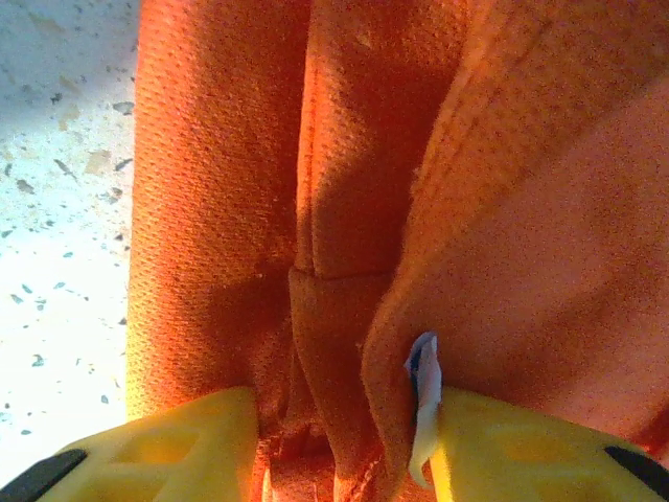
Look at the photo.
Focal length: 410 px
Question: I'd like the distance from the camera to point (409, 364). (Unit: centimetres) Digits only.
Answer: 8.1

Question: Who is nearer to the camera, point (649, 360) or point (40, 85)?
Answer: point (40, 85)

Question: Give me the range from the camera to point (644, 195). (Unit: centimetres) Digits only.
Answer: 8.1

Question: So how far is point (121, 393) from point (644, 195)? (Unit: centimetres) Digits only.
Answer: 12.2

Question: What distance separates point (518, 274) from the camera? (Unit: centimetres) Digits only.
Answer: 8.3

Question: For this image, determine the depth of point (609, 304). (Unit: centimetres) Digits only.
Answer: 9.3

